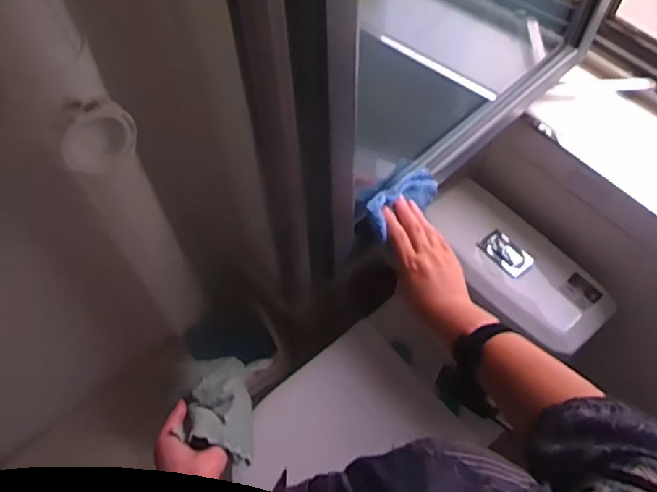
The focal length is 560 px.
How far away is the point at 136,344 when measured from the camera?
1.610m

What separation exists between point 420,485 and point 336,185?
0.878 feet

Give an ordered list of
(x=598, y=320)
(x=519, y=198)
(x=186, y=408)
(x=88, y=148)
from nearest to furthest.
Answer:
(x=186, y=408) → (x=88, y=148) → (x=598, y=320) → (x=519, y=198)

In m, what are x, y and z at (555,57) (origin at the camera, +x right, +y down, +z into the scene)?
(0.333, -0.277, 0.824)

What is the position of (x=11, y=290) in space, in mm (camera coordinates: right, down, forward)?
(-810, 114, 1433)

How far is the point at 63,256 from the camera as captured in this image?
4.854ft

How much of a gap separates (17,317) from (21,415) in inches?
10.61

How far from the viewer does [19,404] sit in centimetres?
150.1

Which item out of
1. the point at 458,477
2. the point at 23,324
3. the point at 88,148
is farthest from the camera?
the point at 23,324

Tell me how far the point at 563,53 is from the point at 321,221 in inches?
19.85

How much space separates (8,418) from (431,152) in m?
1.363

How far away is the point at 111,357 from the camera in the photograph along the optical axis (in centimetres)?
158.7

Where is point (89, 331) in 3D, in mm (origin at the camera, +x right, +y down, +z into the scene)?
(-662, 235, 1554)

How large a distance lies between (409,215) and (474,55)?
52.4 cm

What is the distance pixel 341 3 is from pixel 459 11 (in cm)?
73.8

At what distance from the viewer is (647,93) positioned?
88.5 cm

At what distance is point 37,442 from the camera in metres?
1.520

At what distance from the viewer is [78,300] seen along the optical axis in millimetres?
1519

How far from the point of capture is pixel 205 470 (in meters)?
0.607

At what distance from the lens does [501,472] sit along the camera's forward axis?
370 millimetres

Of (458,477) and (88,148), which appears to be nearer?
(458,477)

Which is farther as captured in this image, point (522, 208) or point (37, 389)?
point (37, 389)
